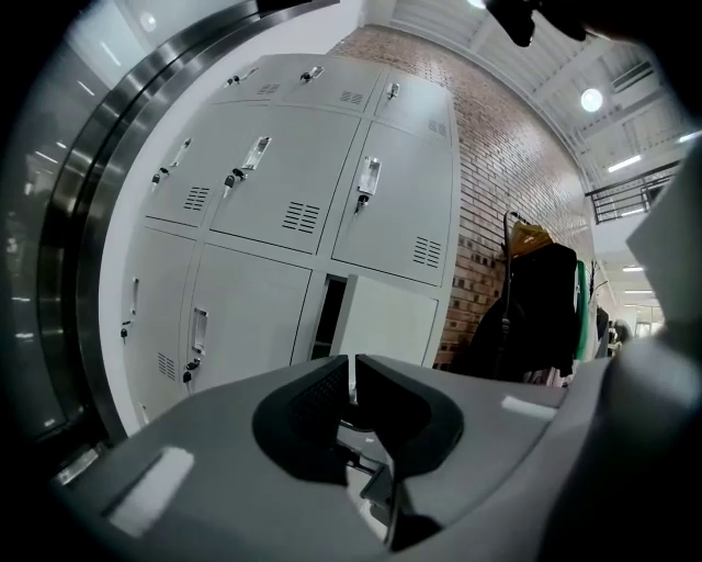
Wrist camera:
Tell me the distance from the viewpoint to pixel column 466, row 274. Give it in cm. 83.5 cm or so.
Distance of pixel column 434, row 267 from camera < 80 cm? Yes
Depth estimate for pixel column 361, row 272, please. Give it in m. Depth: 0.335 m.
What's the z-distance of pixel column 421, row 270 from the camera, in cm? Its depth is about 35.3 cm.
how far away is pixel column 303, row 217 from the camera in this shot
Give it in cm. About 32.6 cm.
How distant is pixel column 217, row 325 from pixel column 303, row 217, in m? Looks like 0.297 m.
